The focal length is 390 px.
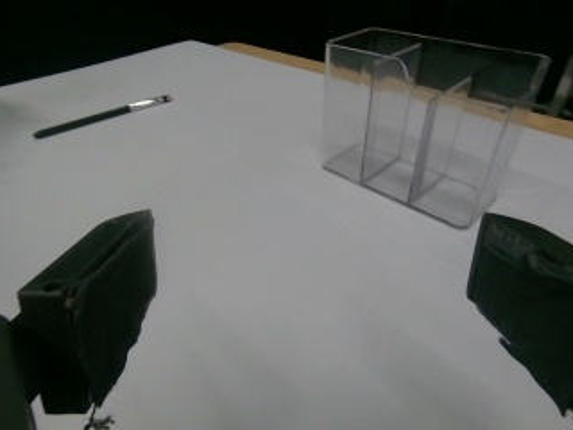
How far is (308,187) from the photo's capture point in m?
0.311

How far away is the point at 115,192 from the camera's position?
31.0cm

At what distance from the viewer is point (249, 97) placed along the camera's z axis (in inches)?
18.38

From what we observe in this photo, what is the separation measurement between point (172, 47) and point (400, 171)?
1.761 ft

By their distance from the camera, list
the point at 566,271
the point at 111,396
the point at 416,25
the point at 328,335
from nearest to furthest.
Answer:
the point at 566,271, the point at 111,396, the point at 328,335, the point at 416,25

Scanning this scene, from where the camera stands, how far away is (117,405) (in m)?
0.173

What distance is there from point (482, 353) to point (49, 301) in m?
0.196

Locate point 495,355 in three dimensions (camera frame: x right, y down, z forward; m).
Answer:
(0.101, 0.068, 0.191)

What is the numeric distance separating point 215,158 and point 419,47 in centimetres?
18.7

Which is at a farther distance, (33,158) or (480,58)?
(33,158)

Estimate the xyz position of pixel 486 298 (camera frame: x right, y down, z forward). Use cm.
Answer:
(4.2, 1.8, 8.4)

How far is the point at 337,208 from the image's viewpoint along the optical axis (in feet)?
0.948

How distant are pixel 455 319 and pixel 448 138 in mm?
110

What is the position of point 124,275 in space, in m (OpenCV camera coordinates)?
(-0.032, 0.012, 0.076)

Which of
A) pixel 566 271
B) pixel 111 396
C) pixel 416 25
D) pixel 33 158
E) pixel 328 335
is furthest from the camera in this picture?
pixel 416 25

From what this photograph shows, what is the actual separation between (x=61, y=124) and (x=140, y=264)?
0.400 meters

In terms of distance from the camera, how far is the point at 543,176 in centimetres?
32.2

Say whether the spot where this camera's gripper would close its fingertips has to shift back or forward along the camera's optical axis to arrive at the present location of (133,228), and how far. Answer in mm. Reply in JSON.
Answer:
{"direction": "back", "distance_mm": 30}

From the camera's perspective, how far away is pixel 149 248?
0.289 feet

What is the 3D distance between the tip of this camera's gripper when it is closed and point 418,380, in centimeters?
11.3

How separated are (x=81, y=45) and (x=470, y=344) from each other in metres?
1.136

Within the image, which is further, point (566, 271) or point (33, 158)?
point (33, 158)

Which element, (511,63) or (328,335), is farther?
(511,63)

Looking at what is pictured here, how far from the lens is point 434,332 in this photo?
203 mm

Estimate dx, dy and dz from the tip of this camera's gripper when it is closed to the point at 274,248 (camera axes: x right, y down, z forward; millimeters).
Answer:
(-13, 15, 143)

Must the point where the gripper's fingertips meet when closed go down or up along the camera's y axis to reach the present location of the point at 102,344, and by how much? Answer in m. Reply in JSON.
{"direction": "down", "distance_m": 0.017}

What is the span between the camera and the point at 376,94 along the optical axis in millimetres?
261
